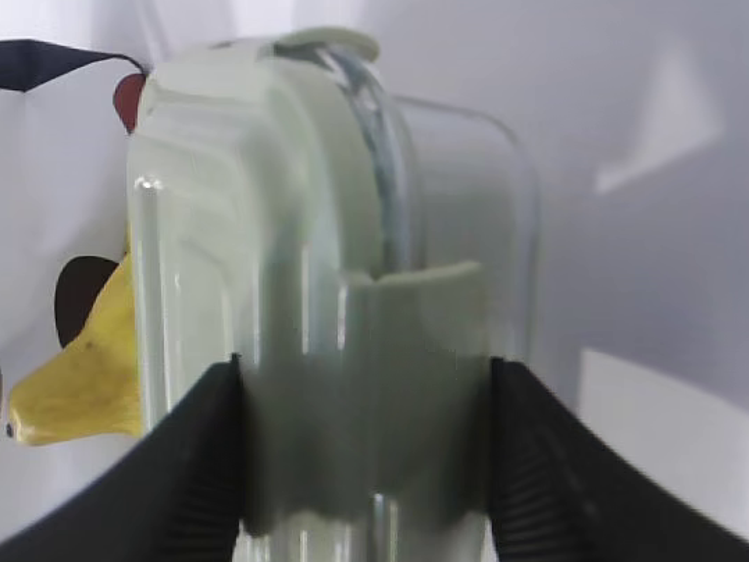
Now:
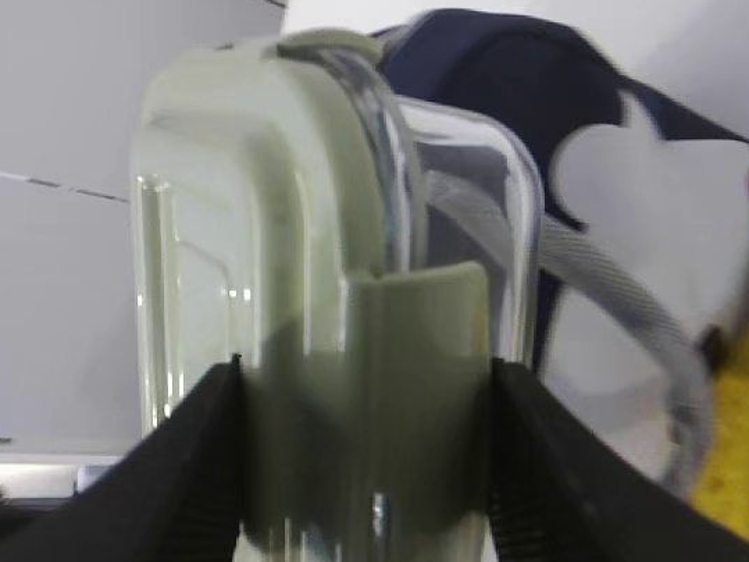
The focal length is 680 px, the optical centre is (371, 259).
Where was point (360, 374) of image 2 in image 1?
moved
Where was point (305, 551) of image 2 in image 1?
moved
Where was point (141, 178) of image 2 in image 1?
moved
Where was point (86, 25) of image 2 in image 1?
out of view
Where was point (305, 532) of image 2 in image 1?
moved
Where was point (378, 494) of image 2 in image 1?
moved
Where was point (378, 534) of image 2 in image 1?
moved
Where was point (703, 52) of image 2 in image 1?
out of view
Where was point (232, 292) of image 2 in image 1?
moved
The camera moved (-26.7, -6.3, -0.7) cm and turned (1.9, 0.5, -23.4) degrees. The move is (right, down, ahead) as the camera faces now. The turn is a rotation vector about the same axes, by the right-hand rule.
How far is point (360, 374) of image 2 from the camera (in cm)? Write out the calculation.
Same point in image 1: it moved, so can't triangulate
Depth by eye ≈ 9.6 cm
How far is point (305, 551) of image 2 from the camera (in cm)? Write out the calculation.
Same point in image 1: it moved, so can't triangulate
Depth by eye ≈ 10.5 cm
